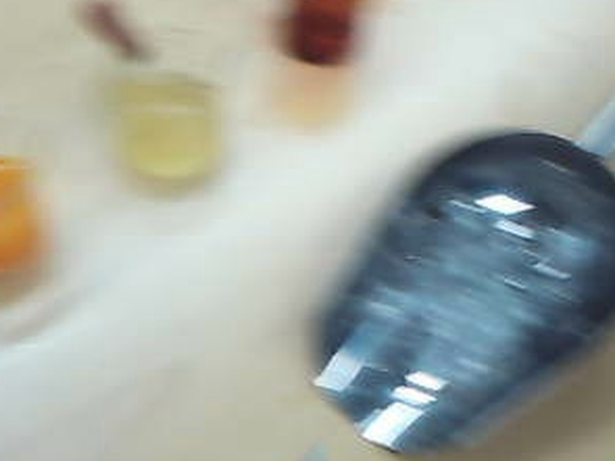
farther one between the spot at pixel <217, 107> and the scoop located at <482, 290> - the spot at pixel <217, 107>
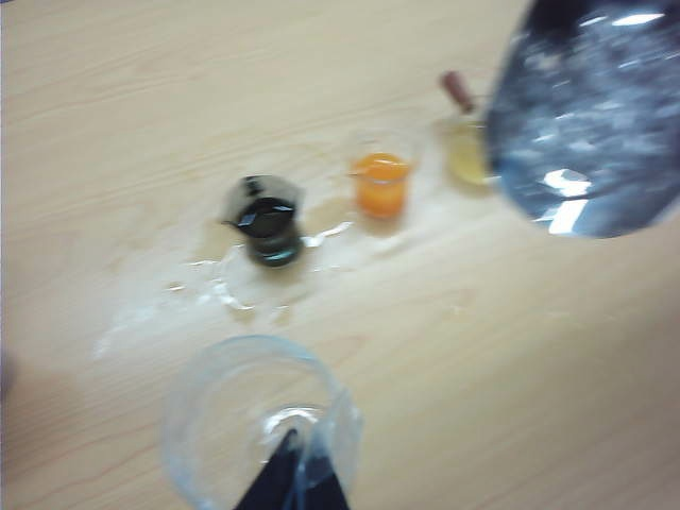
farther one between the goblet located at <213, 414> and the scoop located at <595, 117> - the goblet
